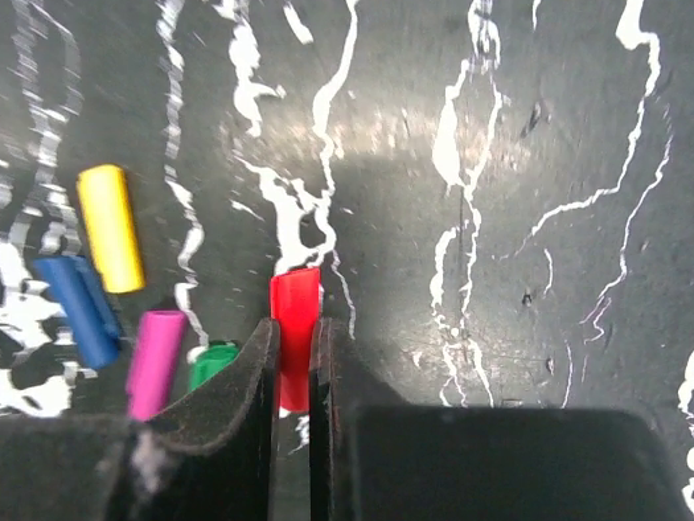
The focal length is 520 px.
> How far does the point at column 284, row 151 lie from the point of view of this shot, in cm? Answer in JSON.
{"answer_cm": 17.7}
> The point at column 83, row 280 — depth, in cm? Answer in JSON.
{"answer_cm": 17.6}
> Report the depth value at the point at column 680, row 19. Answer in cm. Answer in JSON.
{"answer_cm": 17.4}
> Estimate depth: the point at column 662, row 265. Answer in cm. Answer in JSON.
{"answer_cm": 18.5}
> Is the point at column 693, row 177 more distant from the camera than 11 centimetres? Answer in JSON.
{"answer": true}
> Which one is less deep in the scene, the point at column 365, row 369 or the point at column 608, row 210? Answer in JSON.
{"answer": "point at column 365, row 369"}
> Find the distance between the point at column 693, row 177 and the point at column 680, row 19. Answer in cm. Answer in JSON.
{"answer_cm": 5.2}
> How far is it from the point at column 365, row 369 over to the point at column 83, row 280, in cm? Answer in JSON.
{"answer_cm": 12.1}
